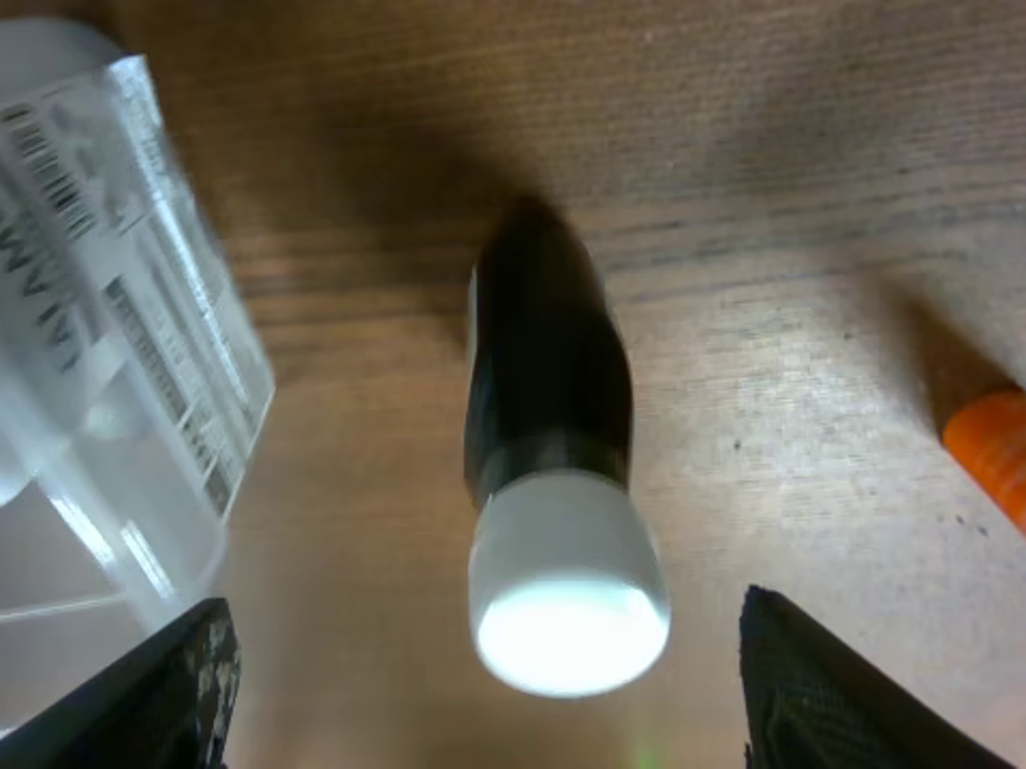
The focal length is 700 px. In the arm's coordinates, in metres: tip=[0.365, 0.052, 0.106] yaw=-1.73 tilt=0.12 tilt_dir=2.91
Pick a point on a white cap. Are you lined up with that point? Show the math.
White cap: at (569, 609)
Going straight down, the gripper lands at: (462, 560)
Gap right in the picture ≈ 0.015 m
Gap up in the picture ≈ 0.000 m
Picture right, in the arm's axes = (cos(yaw), sin(yaw)) = (cos(-1.73), sin(-1.73)) = (-0.159, -0.987)
Picture up, in the arm's axes = (-sin(yaw), cos(yaw)) = (0.987, -0.159)
Move = gap right × picture right + gap up × picture up = 0.015 × (-0.159, -0.987) + 0.000 × (0.987, -0.159) = (-0.002, -0.015) m
New position = tip + move = (0.365, 0.052) + (-0.002, -0.015) = (0.363, 0.037) m
Distance to move = √((-0.002)² + (-0.015)²) = 0.015 m
Lined up (within 0.02 m)? 0.015 < 0.02, so yes
